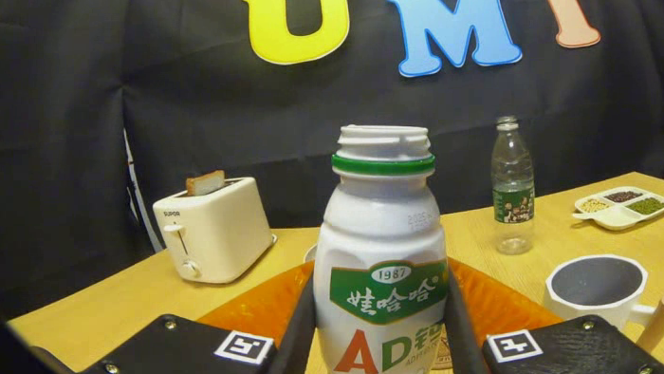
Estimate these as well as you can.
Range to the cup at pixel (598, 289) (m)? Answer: about 0.16 m
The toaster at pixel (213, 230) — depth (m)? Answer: about 0.43 m
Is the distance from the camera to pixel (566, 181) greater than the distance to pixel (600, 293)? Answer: yep
